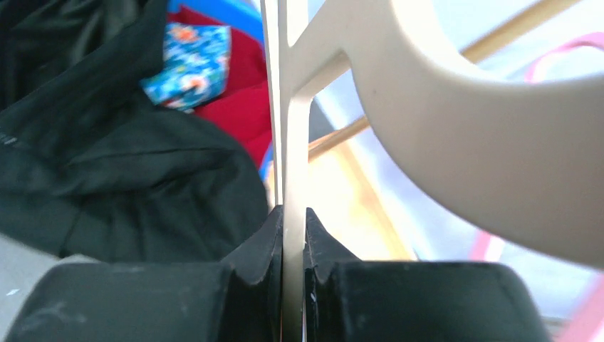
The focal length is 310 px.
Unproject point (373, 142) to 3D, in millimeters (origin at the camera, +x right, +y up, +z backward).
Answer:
(167, 72, -682)

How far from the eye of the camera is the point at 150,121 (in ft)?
1.053

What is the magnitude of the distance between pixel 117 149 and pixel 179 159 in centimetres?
5.7

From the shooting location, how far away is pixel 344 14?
6.5 centimetres

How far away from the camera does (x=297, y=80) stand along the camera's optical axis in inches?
3.58

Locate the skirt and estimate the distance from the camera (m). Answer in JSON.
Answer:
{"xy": [127, 179], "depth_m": 0.305}

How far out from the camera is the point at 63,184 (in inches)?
10.99

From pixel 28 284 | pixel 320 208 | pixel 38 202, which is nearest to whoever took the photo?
pixel 38 202

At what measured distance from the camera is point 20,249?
14.64 inches

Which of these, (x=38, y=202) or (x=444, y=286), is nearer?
(x=444, y=286)

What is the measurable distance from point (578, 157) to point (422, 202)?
0.688 metres

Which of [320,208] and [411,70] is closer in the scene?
[411,70]

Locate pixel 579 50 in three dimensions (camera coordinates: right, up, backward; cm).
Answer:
(35.9, 15.9, -39.0)

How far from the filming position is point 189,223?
1.145ft

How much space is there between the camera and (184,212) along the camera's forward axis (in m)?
0.347

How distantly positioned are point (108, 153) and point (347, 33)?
0.969 feet

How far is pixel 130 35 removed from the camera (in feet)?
0.979

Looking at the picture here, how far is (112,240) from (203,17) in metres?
0.362
